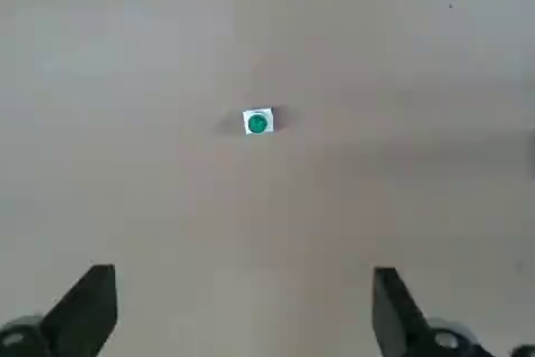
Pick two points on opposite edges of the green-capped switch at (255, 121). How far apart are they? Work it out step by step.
True size ≈ 3.7 cm
Endpoints: (244, 123), (272, 120)
Size in the image = √((272 − 244)² + (123 − 120)²) = 28 px
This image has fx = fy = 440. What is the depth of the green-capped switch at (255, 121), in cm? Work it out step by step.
Distance from the camera = focal length × true size ÷ size in the image = 440 × 3.7 ÷ 28 = 58.1 cm
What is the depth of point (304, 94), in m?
0.611
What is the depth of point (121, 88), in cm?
61.4
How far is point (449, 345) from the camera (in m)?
0.093
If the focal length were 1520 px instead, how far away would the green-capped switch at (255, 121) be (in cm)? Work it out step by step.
Distance from the camera = focal length × true size ÷ size in the image = 1520 × 3.7 ÷ 28 = 200.9 cm
